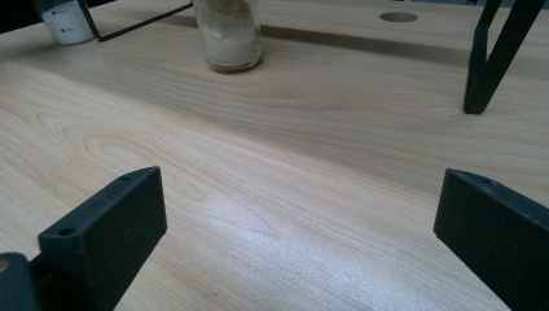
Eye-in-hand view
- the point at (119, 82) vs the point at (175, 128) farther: The point at (119, 82).
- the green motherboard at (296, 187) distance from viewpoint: Not in the image.
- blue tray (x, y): Blue tray not visible.
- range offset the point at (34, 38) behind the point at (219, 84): 152 mm.
